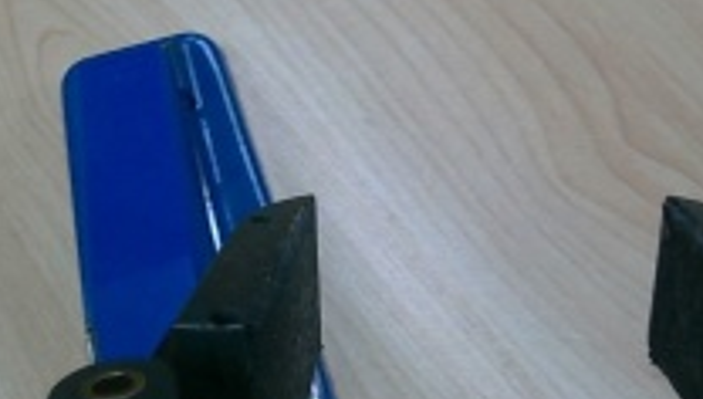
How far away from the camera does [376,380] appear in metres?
0.199

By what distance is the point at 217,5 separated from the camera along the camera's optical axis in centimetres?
24.8

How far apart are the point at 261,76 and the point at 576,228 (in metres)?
0.108

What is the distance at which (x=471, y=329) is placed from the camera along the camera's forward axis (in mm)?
202

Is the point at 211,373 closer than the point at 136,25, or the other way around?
the point at 211,373

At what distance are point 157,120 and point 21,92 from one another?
57 millimetres

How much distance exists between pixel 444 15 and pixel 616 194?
8.1 centimetres

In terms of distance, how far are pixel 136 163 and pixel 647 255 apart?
146mm

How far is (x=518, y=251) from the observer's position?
0.686ft

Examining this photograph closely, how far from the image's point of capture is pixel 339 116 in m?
0.229

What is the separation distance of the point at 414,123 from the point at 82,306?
109 millimetres

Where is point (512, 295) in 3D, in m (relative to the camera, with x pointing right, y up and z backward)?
(0.046, -0.027, -0.205)

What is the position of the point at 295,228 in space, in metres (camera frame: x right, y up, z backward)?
(-0.007, -0.004, -0.097)

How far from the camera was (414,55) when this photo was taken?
0.775ft

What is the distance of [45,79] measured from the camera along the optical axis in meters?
0.241

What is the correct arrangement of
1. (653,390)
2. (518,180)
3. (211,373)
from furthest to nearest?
(518,180), (653,390), (211,373)

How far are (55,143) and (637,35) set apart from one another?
7.35 inches

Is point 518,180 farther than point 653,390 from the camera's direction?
Yes

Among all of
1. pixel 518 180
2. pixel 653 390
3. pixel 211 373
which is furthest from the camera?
pixel 518 180

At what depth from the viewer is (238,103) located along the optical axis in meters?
0.222

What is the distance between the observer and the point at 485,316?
0.203 metres

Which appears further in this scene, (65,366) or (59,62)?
(59,62)

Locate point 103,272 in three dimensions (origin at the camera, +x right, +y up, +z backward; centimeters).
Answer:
(-6.3, -1.9, -19.4)
